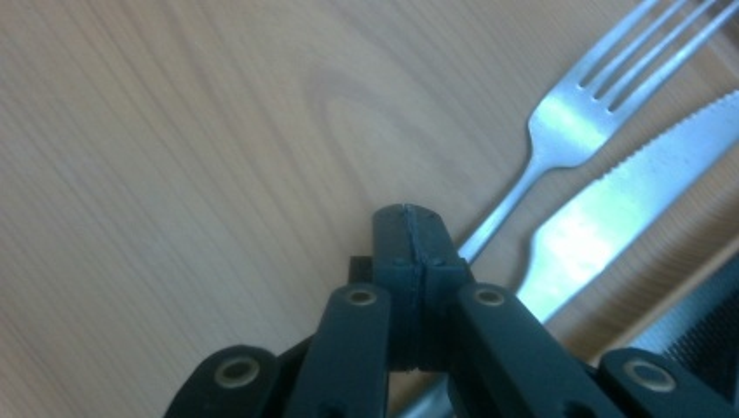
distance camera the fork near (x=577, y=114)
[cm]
12.2 cm
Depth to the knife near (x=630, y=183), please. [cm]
11.3 cm
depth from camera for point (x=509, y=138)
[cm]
12.1 cm
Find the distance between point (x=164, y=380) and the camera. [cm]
11.1 cm
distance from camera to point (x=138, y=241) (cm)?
11.4 cm
